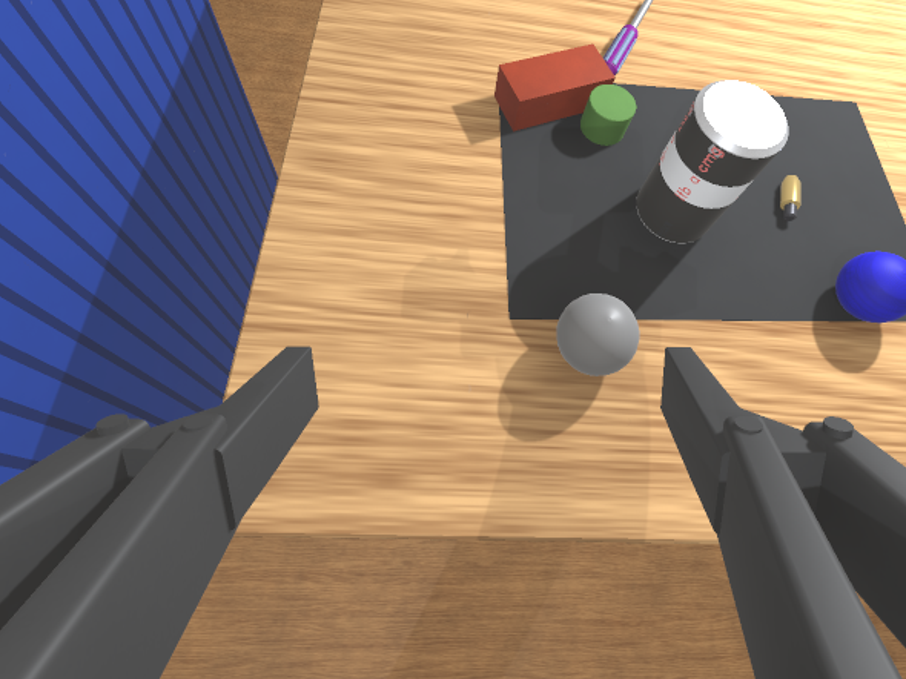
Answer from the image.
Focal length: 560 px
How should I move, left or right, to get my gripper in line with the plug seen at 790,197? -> Right.
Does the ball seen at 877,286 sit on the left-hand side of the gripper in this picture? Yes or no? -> No.
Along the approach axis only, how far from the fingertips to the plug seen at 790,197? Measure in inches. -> About 14.4 in.
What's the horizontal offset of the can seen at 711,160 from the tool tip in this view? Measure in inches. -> Right: 5.2 in.
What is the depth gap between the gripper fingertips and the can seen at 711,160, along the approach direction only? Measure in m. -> About 0.257 m.
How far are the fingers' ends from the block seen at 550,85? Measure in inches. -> About 15.1 in.
